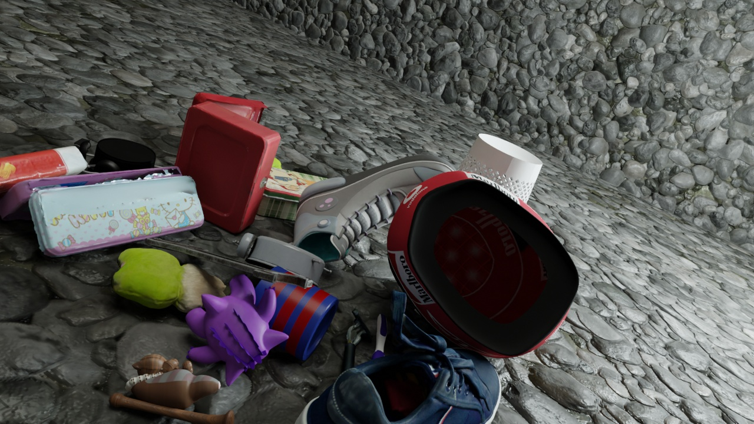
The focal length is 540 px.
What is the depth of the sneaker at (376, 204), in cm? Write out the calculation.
Opposite edges: (303, 250), (429, 155)
Physical size across the view ≈ 22.5 cm
Size in the image = √((429 - 303)² + (250 - 155)²) = 158 px
Depth = focal length · physical size / size in the image = 540 · 22.5 / 158 = 76.9 cm
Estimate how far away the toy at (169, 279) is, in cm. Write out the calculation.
Opposite edges: (121, 252), (225, 295)
Physical size across the view ≈ 12.1 cm
Size in the image = √((225 - 121)² + (295 - 252)²) = 113 px
Depth = focal length · physical size / size in the image = 540 · 12.1 / 113 = 57.8 cm
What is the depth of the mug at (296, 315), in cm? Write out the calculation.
Opposite edges: (256, 300), (338, 300)
Physical size across the view ≈ 9.1 cm
Size in the image = 338 - 256 = 82 px
Depth = focal length · physical size / size in the image = 540 · 9.1 / 82 = 59.9 cm
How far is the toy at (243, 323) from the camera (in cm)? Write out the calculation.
Opposite edges: (187, 358), (275, 292)
Physical size across the view ≈ 10.6 cm
Size in the image = √((275 - 187)² + (358 - 292)²) = 110 px
Depth = focal length · physical size / size in the image = 540 · 10.6 / 110 = 52.0 cm
